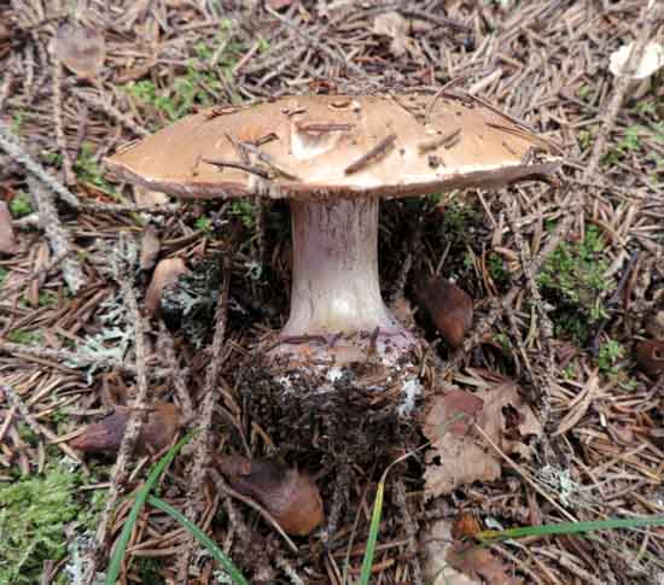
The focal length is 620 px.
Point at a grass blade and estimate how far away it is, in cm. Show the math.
Pixel: (138, 508)
Opposite edges: (104, 581), (190, 433)
Apparent size = √((190 - 104)² + (581 - 433)²) = 171 px
Actual size ≈ 3.4 cm
Distance = focal length · actual size / apparent size = 620 · 3.4 / 171 = 12.3 cm
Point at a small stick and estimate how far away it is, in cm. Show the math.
Pixel: (207, 419)
Opposite edges: (182, 580), (228, 257)
Apparent size = √((228 - 182)² + (580 - 257)²) = 326 px
Actual size ≈ 7.7 cm
Distance = focal length · actual size / apparent size = 620 · 7.7 / 326 = 14.6 cm
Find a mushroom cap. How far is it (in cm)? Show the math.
Pixel: (338, 150)
Opposite edges: (106, 161), (548, 142)
Apparent size = √((548 - 106)² + (161 - 142)²) = 442 px
Actual size ≈ 8.9 cm
Distance = focal length · actual size / apparent size = 620 · 8.9 / 442 = 12.5 cm
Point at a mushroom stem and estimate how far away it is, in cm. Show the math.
Pixel: (339, 278)
Opposite edges: (322, 203), (359, 357)
Apparent size = √((359 - 322)² + (357 - 203)²) = 158 px
Actual size ≈ 4.1 cm
Distance = focal length · actual size / apparent size = 620 · 4.1 / 158 = 16.1 cm
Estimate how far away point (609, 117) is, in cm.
19.0
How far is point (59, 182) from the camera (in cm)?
18.0
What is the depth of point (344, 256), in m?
0.158
